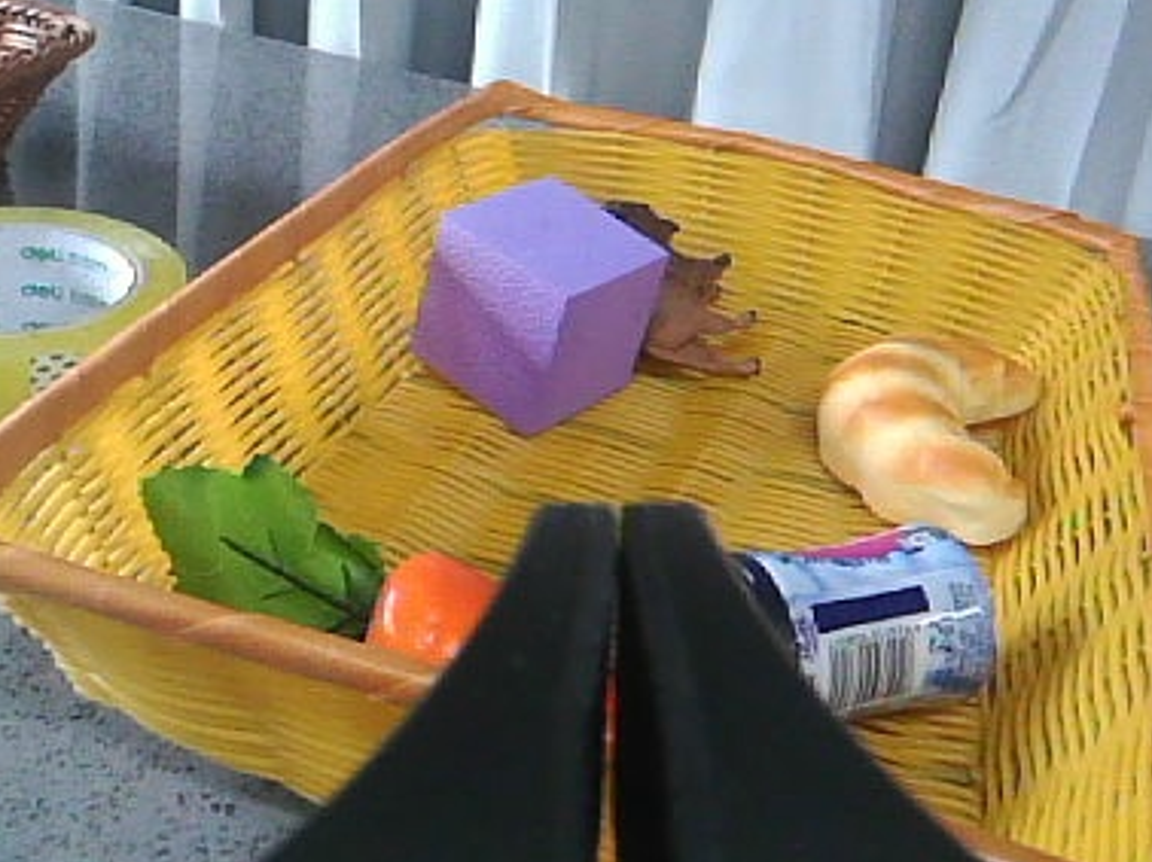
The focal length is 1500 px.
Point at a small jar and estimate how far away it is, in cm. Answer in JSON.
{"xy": [885, 616], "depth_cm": 38.7}
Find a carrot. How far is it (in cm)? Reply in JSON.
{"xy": [431, 604], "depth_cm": 36.3}
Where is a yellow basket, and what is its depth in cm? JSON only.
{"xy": [1074, 778], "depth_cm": 35.6}
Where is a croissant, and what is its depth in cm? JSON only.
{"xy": [900, 403], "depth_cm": 50.2}
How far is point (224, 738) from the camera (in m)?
0.35
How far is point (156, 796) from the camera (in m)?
0.36
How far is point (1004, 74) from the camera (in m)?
0.77
